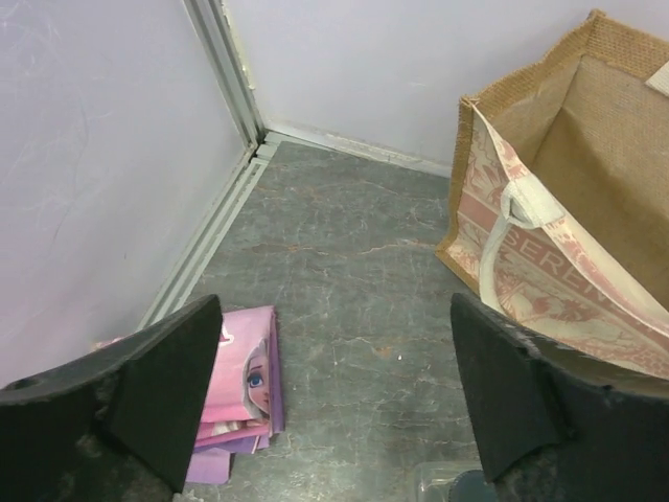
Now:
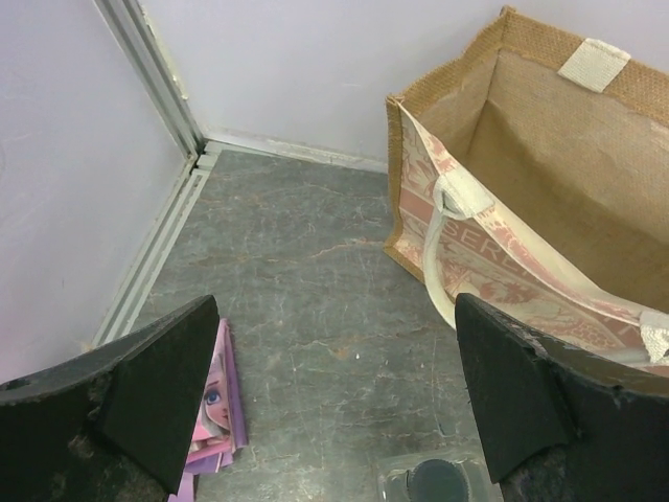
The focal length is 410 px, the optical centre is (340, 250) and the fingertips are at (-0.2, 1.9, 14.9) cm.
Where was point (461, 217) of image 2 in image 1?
[529, 226]
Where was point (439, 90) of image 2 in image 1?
[515, 94]
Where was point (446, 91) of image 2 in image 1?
[522, 96]
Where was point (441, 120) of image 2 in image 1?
[513, 126]
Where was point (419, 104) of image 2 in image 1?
[493, 107]
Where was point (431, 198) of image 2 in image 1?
[494, 204]
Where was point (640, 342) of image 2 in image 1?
out of view
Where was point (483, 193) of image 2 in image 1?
[553, 203]
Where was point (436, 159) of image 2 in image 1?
[506, 164]
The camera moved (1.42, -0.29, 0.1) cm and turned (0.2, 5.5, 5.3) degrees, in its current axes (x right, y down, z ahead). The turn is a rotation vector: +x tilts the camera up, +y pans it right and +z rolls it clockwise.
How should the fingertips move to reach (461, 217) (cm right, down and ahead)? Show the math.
Match in image 1: (529, 226)
Lens distortion: small, but the shift is too small to rely on once the turn is undone
Depth ≈ 28.6 cm
Right of the camera = (x - centre x) * depth / focal length = (461 - 340) * 28.6 / 410 = 8.4 cm
Down from the camera = (y - centre y) * depth / focal length = (217 - 250) * 28.6 / 410 = -2.3 cm
Offset = (right, down, depth) - fingertips = (8.4, -2.3, 28.6) - (-0.2, 1.9, 14.9) = (8.6, -4.2, 13.7) cm
If I closed now, would that point be between the fingertips? no
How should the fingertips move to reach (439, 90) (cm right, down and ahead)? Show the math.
Match in image 1: (515, 94)
Lens distortion: small
With the camera's turn undone = (515, 94) rotated by (-0.2, -5.5, -5.3) degrees = (456, 88)
Shift in x = 456 - 439 = 17 px
Pixels from centre = 456 - 340 = 116 px
Depth = (focal length * move right - pixels from centre * move ahead) / shift = (410 * 1.42 - 116 * 0.1) / 17 = (582.2 - 11.6) / 17 = 570.6 / 17 = 33.6 cm
Right of the camera = (x - centre x) * depth / focal length = (439 - 340) * 33.6 / 410 = 8.1 cm
Down from the camera = (y - centre y) * depth / focal length = (90 - 250) * 33.6 / 410 = -13.1 cm
Offset = (right, down, depth) - fingertips = (8.1, -13.1, 33.6) - (-0.2, 1.9, 14.9) = (8.3, -15.0, 18.7) cm
If I closed now, would that point be between the fingertips? no
